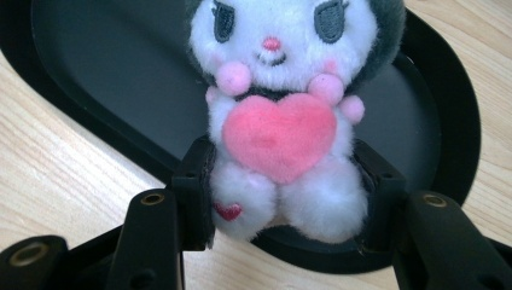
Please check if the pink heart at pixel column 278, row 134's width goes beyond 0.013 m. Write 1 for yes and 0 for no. 1
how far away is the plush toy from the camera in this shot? About 0.062 m from the camera.
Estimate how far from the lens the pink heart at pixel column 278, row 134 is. I'd estimate 0.062 m.
